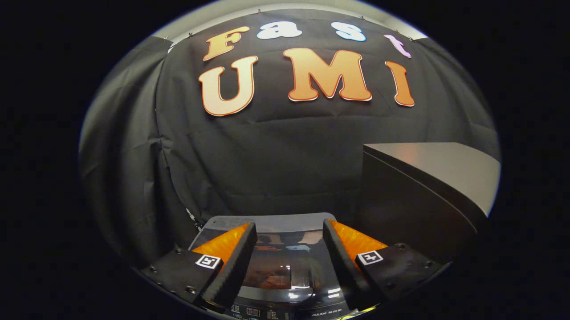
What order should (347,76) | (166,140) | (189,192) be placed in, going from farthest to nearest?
(189,192), (166,140), (347,76)

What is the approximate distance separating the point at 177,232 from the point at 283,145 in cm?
86.0

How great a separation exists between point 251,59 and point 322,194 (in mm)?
793

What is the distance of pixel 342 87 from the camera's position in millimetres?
481

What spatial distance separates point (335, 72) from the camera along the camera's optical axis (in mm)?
460

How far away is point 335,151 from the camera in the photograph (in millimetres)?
570

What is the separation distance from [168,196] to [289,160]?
0.70 metres

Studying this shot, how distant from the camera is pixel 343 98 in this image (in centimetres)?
49.3

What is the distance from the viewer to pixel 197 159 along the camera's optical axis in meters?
0.66

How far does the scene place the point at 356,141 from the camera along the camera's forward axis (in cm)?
55.1

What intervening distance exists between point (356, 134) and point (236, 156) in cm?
52.8

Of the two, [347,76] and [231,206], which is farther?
[231,206]

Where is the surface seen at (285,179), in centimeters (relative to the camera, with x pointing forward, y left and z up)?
(63.0, 1.4, -6.9)

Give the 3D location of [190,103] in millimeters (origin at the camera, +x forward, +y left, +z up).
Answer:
(553, 499, 363)

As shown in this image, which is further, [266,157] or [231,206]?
[231,206]

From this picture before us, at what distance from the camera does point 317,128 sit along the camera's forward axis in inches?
21.38

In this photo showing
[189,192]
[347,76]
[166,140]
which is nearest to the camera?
[347,76]

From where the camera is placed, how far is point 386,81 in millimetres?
454

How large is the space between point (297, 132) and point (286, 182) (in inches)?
9.71

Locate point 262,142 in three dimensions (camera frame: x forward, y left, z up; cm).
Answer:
(57.8, 10.5, 11.1)

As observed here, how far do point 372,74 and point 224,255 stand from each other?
789mm

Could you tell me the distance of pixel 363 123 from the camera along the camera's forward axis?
525mm
